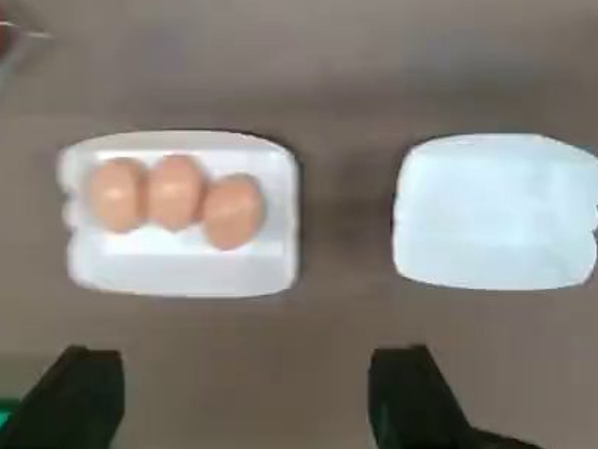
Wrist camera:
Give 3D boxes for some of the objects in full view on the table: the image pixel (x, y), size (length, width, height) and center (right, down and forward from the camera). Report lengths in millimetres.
1. white rectangular tray: [148, 261], [181, 128, 18], [-92, -8, 449] mm

